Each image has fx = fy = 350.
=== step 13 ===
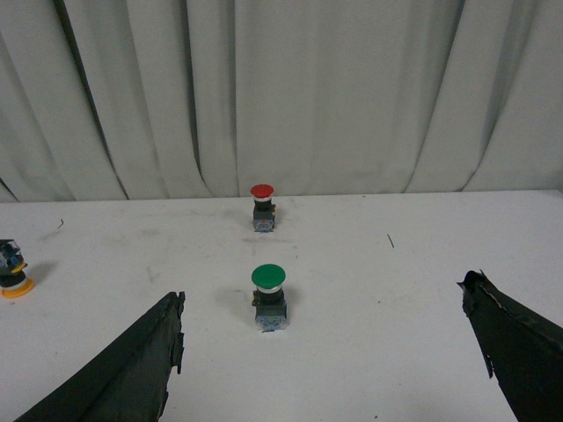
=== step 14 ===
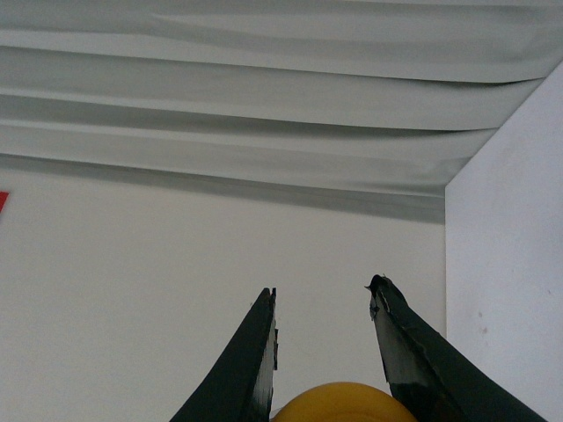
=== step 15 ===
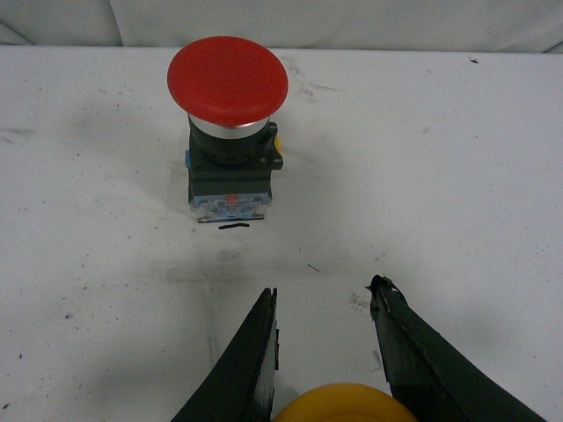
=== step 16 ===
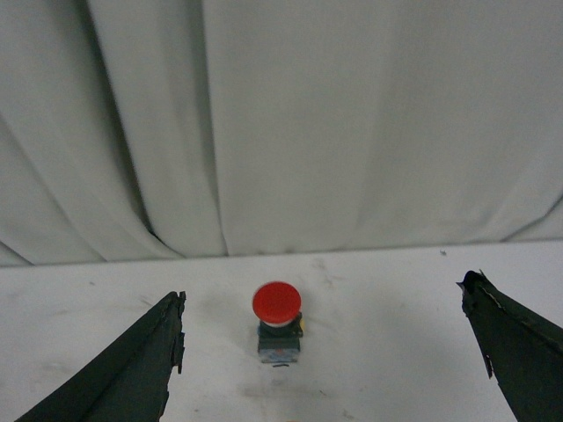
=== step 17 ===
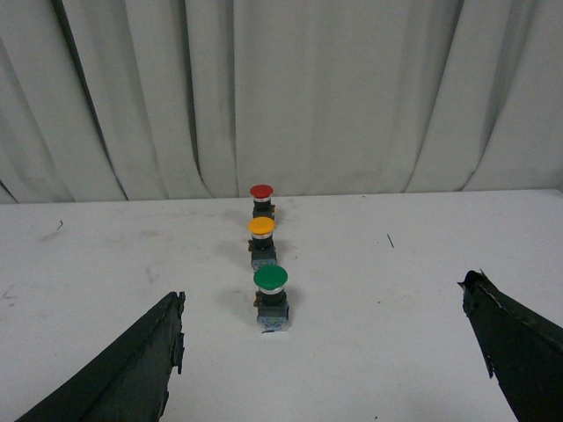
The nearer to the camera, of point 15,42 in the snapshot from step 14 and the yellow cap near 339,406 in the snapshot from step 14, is the yellow cap near 339,406 in the snapshot from step 14.
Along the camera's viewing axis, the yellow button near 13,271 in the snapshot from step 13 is 456 mm out.
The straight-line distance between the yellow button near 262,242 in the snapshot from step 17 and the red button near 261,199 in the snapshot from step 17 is 104 mm.
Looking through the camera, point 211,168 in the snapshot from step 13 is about 654 mm away.
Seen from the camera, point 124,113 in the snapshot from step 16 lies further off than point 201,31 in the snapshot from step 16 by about 33 mm.
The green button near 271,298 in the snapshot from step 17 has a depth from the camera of 386 mm.
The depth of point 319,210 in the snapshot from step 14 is 766 mm.
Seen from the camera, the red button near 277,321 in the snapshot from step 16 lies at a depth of 258 mm.
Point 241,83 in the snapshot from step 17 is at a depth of 555 mm.
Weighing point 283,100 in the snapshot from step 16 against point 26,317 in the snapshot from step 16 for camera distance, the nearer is point 283,100 in the snapshot from step 16.
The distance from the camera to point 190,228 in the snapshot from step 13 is 614 mm.
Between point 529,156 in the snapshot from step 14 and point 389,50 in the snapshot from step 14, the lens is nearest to point 389,50 in the snapshot from step 14.
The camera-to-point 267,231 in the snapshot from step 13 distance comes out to 596 mm.
